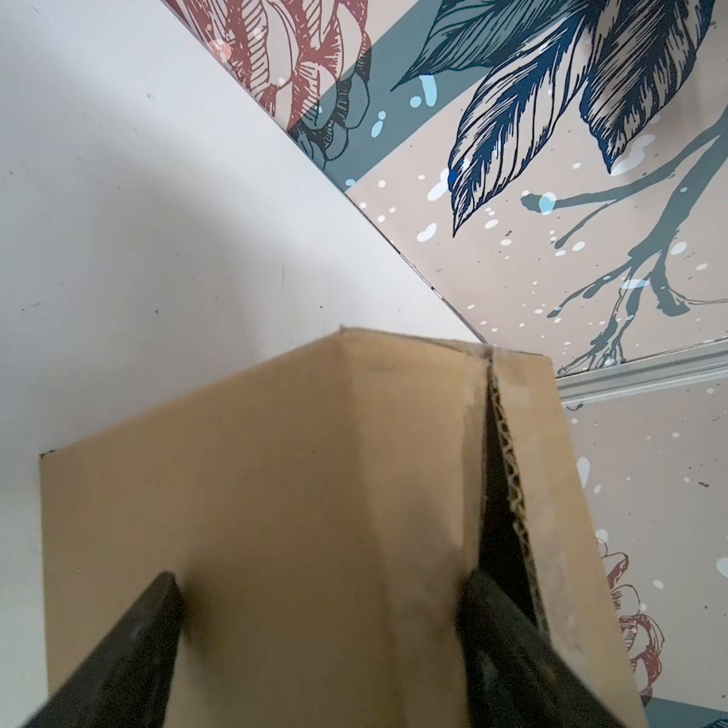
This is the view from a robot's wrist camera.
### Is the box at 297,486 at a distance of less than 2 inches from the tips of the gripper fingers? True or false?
True

